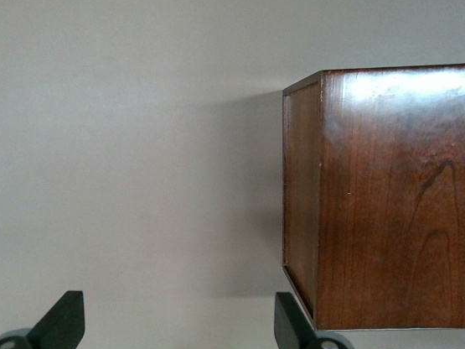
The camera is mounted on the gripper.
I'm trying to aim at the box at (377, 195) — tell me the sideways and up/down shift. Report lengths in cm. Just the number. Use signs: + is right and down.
(+23.4, -2.9)

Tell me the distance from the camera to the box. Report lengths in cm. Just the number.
40.6

